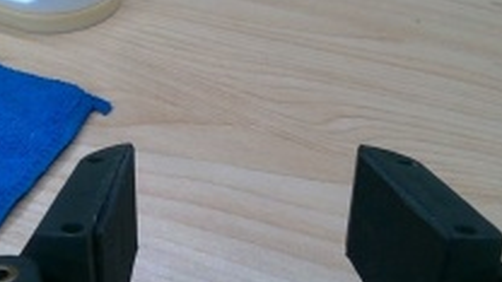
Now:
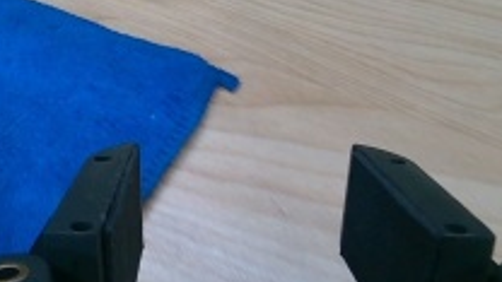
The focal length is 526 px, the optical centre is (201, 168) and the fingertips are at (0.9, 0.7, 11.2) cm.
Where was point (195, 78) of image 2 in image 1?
[71, 103]
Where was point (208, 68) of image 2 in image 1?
[85, 96]
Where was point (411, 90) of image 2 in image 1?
[255, 109]
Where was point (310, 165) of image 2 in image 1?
[163, 169]
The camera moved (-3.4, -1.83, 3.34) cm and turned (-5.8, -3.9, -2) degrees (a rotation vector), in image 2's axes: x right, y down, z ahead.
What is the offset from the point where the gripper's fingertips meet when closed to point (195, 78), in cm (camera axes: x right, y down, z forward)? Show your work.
Same point in image 1: (71, 103)
Lens distortion: small
Without the rotation = (71, 103) rotated by (5.8, 3.9, 2) degrees = (110, 45)
Parallax in x = 110 - 195 = -85 px
Pixels from centre = 110 - 201 = -91 px
Depth = (focal length * move right - pixels from centre * move ahead) / parallax = (526 * (-3.4) - (-91) * 3.34) / (-85) = (-1788.4 - (-303.94)) / (-85) = -1484.46 / (-85) = 17.5 cm
Right of the camera = (x - centre x) * depth / focal length = (195 - 201) * 17.5 / 526 = -0.2 cm
Down from the camera = (y - centre y) * depth / focal length = (78 - 168) * 17.5 / 526 = -3.0 cm
Offset = (right, down, depth) - fingertips = (-0.2, -3.0, 17.5) - (0.9, 0.7, 11.2) = (-1.1, -3.7, 6.3) cm
Between the fingers? no
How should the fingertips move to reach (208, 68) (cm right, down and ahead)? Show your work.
Same point in image 1: (85, 96)
Lens distortion: small
Without the rotation = (85, 96) rotated by (5.8, 3.9, 2) degrees = (124, 39)
Parallax in x = 124 - 208 = -84 px
Pixels from centre = 124 - 201 = -77 px
Depth = (focal length * move right - pixels from centre * move ahead) / parallax = (526 * (-3.4) - (-77) * 3.34) / (-84) = (-1788.4 - (-257.18)) / (-84) = -1531.22 / (-84) = 18.2 cm
Right of the camera = (x - centre x) * depth / focal length = (208 - 201) * 18.2 / 526 = 0.2 cm
Down from the camera = (y - centre y) * depth / focal length = (68 - 168) * 18.2 / 526 = -3.5 cm
Offset = (right, down, depth) - fingertips = (0.2, -3.5, 18.2) - (0.9, 0.7, 11.2) = (-0.7, -4.2, 7.0) cm
Between the fingers? no
